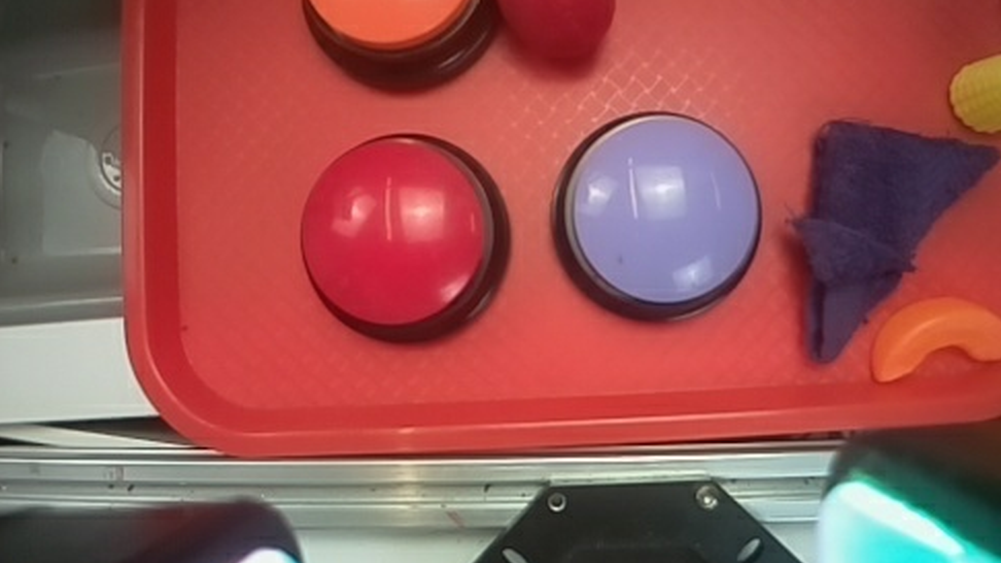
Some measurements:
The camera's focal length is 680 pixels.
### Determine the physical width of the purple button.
82 mm.

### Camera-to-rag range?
280 mm.

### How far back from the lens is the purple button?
266 mm.

